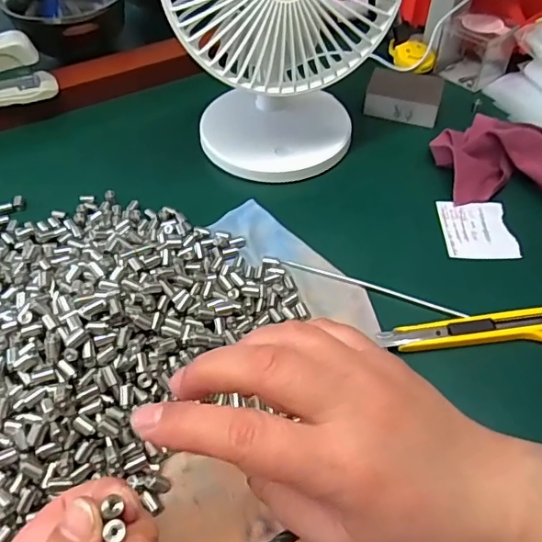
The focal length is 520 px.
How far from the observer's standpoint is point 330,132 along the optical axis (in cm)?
45.5

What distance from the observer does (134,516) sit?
0.197m

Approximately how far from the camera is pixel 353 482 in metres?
0.184

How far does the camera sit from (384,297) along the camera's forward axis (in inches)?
14.19

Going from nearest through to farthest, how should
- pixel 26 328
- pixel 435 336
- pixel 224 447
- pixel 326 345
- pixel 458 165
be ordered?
pixel 224 447 < pixel 326 345 < pixel 26 328 < pixel 435 336 < pixel 458 165

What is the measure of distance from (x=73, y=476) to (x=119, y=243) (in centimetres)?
15.5

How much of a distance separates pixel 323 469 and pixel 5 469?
17.5 centimetres

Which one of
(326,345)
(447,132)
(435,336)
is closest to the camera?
(326,345)

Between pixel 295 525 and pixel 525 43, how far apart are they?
512mm

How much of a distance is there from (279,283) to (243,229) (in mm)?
62

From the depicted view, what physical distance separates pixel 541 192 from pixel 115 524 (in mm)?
391

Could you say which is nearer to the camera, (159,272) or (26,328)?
(26,328)

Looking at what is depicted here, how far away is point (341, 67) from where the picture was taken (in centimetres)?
37.8

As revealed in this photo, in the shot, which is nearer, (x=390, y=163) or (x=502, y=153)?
(x=502, y=153)

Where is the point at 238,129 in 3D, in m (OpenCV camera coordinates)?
(-0.029, -0.127, 0.463)

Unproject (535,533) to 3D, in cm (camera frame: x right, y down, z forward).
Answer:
(10.2, 10.1, 20.4)

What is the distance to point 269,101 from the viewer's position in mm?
485

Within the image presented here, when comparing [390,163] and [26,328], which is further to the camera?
[390,163]

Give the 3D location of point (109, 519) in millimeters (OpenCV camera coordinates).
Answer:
(-57, 87, 189)

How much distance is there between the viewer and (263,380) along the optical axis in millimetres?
193

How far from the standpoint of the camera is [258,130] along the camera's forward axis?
1.510 feet

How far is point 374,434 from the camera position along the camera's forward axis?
0.193 meters
